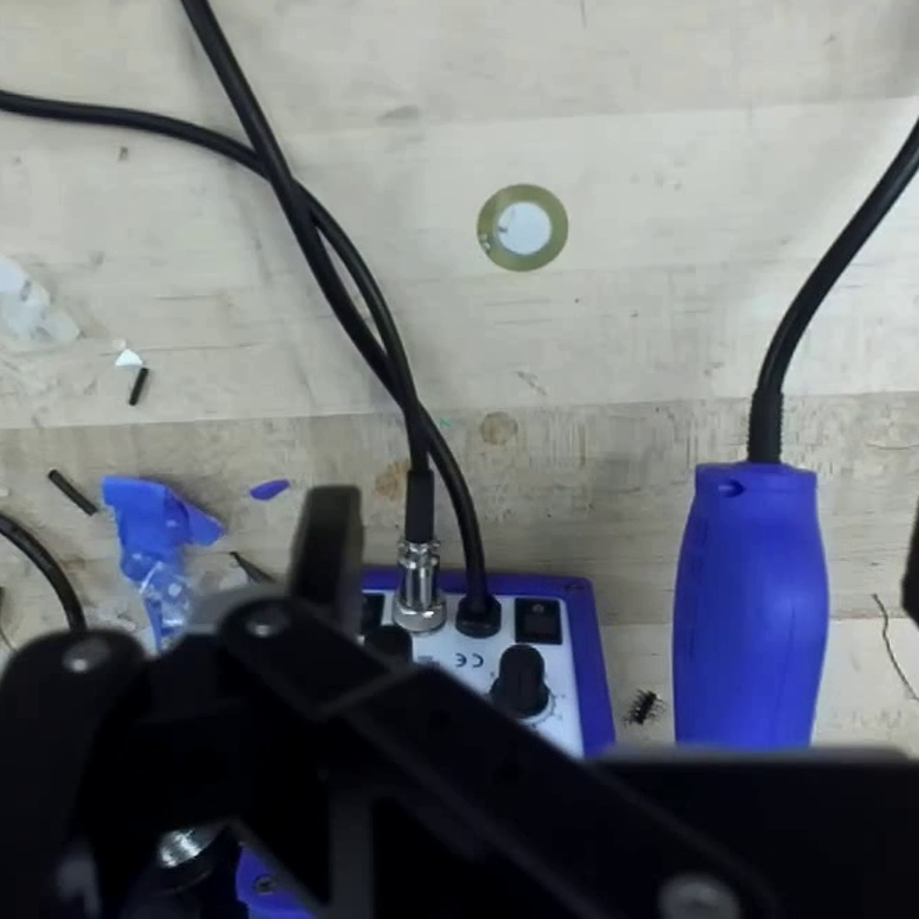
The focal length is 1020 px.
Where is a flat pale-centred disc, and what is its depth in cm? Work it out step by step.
Position in the image: (524, 229)
Edges: (476, 228), (568, 228)
Span in pixels = 568 − 476 = 92 px
Actual span ≈ 2.7 cm
Depth = focal length × actual span ÷ span in pixels = 1020 × 2.7 ÷ 92 = 29.9 cm
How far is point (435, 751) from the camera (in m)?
0.087
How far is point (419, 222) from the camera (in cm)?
30.4
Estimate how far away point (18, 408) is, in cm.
34.1
